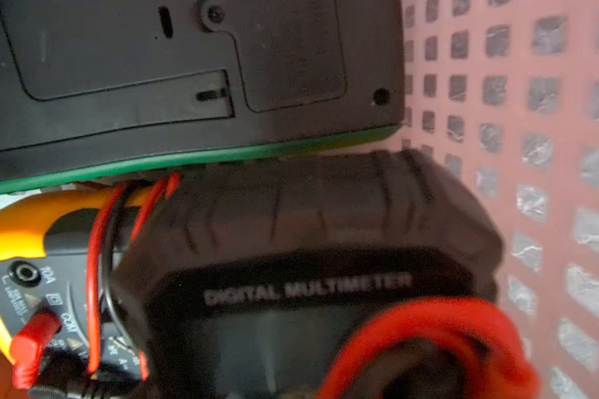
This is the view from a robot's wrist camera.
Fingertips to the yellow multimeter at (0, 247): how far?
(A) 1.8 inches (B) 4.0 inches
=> (B) 4.0 inches
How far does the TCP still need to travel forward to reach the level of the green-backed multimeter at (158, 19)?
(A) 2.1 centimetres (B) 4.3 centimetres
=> (B) 4.3 centimetres
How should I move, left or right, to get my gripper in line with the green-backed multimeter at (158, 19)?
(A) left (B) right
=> (A) left
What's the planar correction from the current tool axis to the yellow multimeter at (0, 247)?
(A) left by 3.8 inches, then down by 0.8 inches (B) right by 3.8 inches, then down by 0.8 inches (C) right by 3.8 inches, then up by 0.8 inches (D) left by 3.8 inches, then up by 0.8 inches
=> (D) left by 3.8 inches, then up by 0.8 inches
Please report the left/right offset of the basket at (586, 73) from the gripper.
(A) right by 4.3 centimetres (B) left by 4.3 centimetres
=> (A) right by 4.3 centimetres
